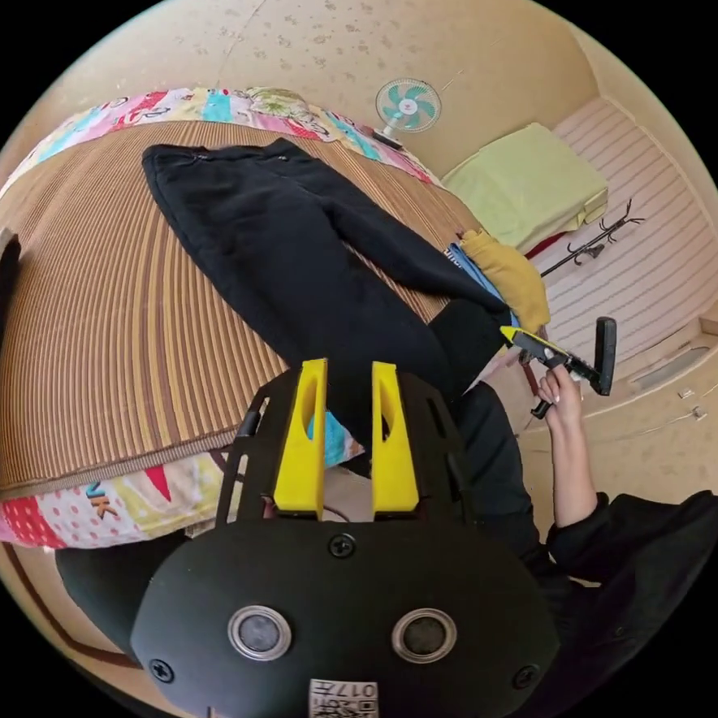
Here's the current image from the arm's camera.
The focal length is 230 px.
[request] Is the surface at (162, 367) further away from the camera than the surface at (275, 429)? Write 1 for yes and 0 for no.
[reply] 1
[request] Does the surface at (196, 335) fall at a range of less than 400 millimetres from the camera? Write 1 for yes and 0 for no.
[reply] 1
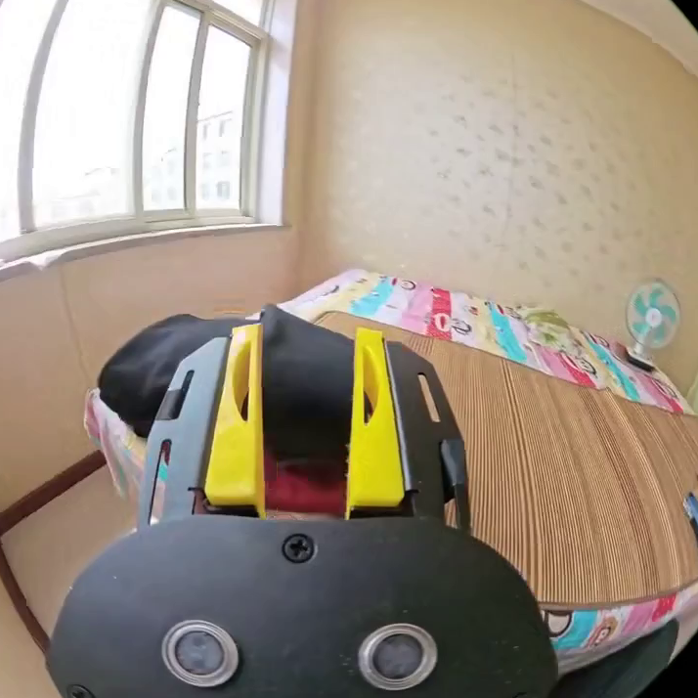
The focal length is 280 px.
[request] Is the surface at (407, 144) further away from the camera than the surface at (232, 447)? Write 1 for yes and 0 for no.
[reply] 1
[request] Does the surface at (535, 293) fall at a range of less than 810 millimetres from the camera? Write 1 for yes and 0 for no.
[reply] 0
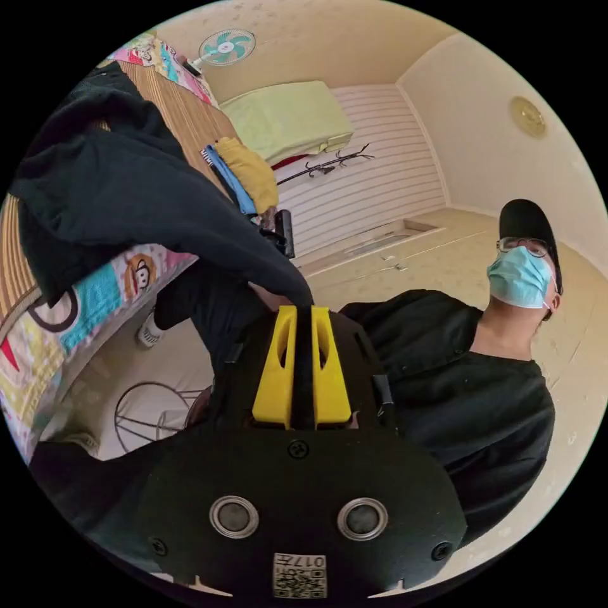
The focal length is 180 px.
[request] Is the surface at (249, 170) further away from the camera than the surface at (262, 360)? Write 1 for yes and 0 for no.
[reply] 1
[request] Does the surface at (247, 382) fall at a range of less than 100 millimetres from the camera? Write 1 for yes and 0 for no.
[reply] 1
